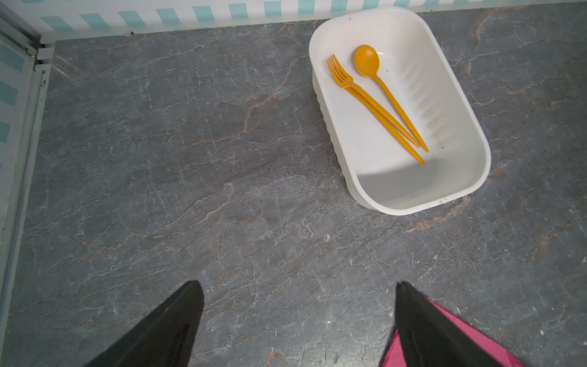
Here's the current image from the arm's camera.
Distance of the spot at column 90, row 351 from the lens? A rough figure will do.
9 inches
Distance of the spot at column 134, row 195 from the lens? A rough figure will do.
11 inches
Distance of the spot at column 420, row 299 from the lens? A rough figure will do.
3 inches
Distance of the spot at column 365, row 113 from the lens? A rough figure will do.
12 inches
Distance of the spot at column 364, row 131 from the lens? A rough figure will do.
12 inches
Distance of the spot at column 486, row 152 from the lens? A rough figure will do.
9 inches
